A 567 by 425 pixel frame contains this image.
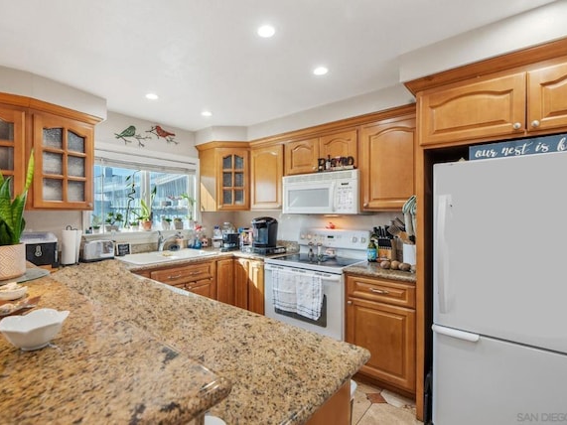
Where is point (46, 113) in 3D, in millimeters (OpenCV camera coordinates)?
(-1877, -782, 2308)

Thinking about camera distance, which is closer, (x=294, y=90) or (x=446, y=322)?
(x=446, y=322)

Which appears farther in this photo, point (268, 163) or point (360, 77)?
point (268, 163)

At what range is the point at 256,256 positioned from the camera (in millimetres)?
3081

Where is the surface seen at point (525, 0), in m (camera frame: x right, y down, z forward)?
(1.19, -1.04, 1.43)

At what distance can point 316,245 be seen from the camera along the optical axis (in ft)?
10.7

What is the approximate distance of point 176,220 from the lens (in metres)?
3.63

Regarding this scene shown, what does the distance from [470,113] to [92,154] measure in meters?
2.95

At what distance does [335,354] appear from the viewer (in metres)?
0.90

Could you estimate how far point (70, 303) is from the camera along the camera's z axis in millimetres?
947

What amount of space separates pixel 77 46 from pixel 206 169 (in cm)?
202

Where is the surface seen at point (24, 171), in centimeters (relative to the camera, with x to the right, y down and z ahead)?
(-193, -31, 218)

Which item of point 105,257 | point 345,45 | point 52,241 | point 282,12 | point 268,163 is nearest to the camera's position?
point 282,12

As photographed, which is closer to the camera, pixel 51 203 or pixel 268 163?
pixel 51 203

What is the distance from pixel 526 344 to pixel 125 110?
3.69 metres

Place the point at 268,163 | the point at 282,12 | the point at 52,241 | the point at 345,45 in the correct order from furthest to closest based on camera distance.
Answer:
the point at 268,163 → the point at 52,241 → the point at 345,45 → the point at 282,12

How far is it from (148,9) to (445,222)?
1983mm

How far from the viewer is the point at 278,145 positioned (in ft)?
10.9

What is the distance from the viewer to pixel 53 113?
234 centimetres

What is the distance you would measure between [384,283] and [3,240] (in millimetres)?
2176

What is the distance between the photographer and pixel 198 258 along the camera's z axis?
9.84 ft

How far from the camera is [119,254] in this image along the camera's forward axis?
2.99 metres

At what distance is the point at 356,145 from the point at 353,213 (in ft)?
2.10
